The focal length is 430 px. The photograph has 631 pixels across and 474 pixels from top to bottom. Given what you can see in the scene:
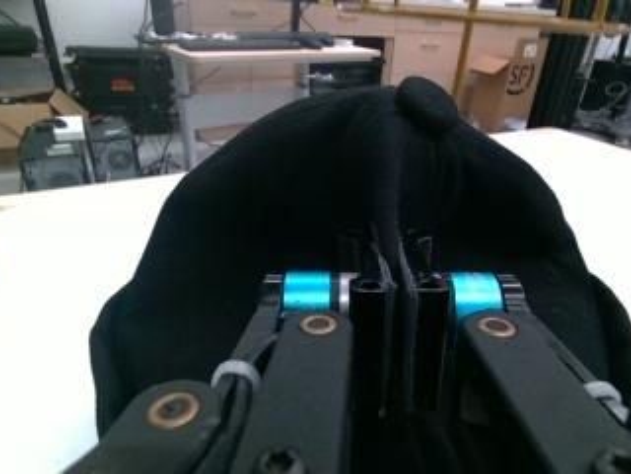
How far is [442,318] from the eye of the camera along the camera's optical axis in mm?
83

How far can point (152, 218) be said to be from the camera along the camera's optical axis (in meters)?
0.394

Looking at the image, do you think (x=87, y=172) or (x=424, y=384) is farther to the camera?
(x=87, y=172)

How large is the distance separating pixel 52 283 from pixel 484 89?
319.6 centimetres

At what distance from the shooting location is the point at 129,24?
2.686 m

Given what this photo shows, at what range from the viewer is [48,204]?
41.8cm

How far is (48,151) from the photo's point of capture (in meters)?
1.351

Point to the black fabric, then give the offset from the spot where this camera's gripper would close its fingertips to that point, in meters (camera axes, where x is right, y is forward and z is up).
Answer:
(395, 267), offset (0.001, -0.020, 0.000)

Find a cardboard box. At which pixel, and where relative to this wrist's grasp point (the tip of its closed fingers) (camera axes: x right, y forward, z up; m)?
(507, 81), offset (1.276, 2.673, 1.045)

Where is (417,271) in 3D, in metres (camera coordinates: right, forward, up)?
(0.023, 0.093, -0.008)

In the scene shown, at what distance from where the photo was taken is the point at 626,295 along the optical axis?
0.299 meters

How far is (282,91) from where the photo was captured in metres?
2.003

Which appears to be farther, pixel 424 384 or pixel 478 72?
pixel 478 72

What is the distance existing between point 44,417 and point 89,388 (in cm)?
2.2

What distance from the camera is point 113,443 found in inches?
2.00

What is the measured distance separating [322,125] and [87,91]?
2.815 meters

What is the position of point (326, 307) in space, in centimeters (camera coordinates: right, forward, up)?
(0.2, 8.5, -1.4)

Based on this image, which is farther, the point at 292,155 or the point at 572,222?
the point at 572,222
